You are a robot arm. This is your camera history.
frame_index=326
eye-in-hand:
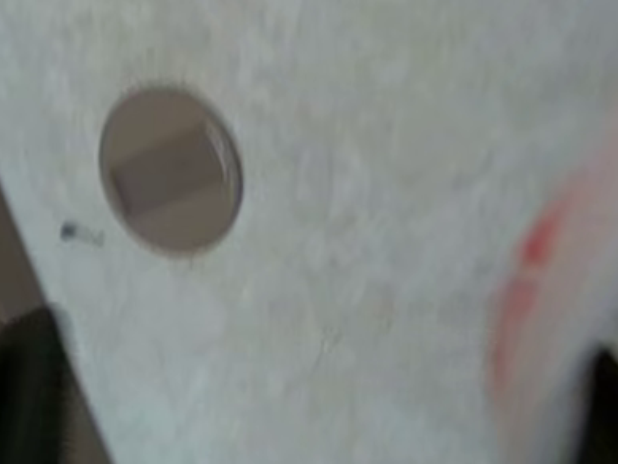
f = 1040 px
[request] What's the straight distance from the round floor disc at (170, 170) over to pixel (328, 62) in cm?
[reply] approximately 7.3 cm
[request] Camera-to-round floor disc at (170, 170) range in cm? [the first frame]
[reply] approximately 38.1 cm
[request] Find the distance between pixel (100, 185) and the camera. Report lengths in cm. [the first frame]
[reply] approximately 39.6 cm
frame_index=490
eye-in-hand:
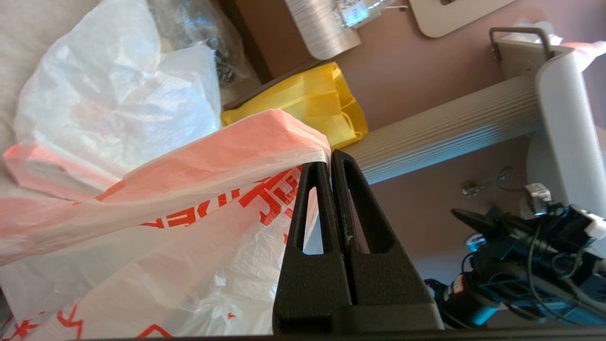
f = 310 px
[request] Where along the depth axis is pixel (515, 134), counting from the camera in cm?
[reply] approximately 65.6 cm
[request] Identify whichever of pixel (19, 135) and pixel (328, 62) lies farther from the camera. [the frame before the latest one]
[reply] pixel (19, 135)
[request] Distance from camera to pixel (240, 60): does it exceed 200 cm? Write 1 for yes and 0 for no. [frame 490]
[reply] 0
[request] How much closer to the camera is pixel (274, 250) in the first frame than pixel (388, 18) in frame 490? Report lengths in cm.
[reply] 51.0 cm
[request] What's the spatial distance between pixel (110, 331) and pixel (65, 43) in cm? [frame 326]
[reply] approximately 11.1 cm
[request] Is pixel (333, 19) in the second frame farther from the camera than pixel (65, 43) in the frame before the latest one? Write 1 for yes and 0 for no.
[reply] 1
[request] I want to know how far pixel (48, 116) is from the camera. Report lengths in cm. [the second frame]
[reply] approximately 46.7 cm
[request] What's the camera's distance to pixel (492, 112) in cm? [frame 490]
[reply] approximately 64.7 cm
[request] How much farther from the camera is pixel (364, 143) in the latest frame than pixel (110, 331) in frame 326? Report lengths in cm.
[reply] 40.3 cm
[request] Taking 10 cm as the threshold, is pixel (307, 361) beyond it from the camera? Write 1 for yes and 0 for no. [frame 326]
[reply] 1
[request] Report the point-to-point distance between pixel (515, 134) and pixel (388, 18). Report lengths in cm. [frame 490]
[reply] approximately 47.3 cm
